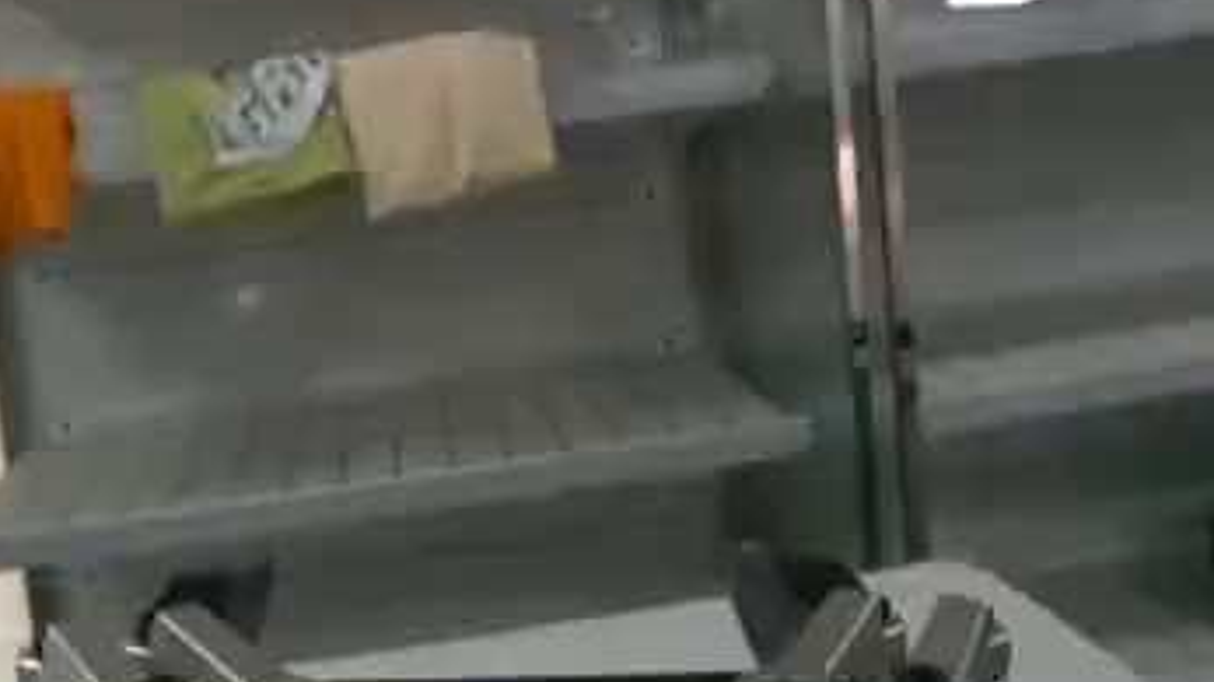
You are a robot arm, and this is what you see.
The span of the fabric located at x=442, y=99 from edge to edge is 189 mm.
In camera coordinates, the fabric located at x=442, y=99 has a depth of 1116 mm.
